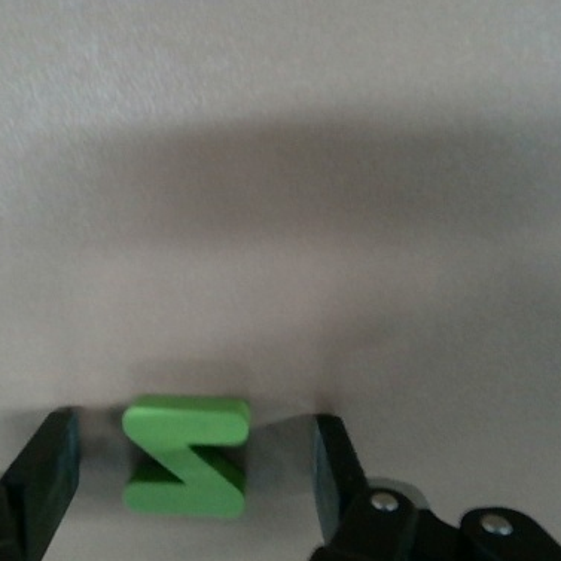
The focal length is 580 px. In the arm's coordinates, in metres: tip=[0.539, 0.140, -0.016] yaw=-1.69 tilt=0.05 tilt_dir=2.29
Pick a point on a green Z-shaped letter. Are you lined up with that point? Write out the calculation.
Green Z-shaped letter: at (186, 456)
Where the gripper would land: (194, 456)
Offset right in the image ≈ 0.000 m
Offset up in the image ≈ 0.010 m
Image right, in the arm's axes = (cos(yaw), sin(yaw)) = (cos(-1.69), sin(-1.69)) = (-0.119, -0.993)
Image up, in the arm's axes = (-sin(yaw), cos(yaw)) = (0.993, -0.119)
Move = offset right · image right + offset up · image up = 0.000 · (-0.119, -0.993) + 0.010 · (0.993, -0.119) = (0.010, -0.001) m
Target = tip + move = (0.539, 0.140) + (0.010, -0.001) = (0.549, 0.139) m
Distance to move = √(0.010² + (-0.001)²) = 0.010 m
Lined up (within 0.02 m)? 0.010 < 0.02, so yes
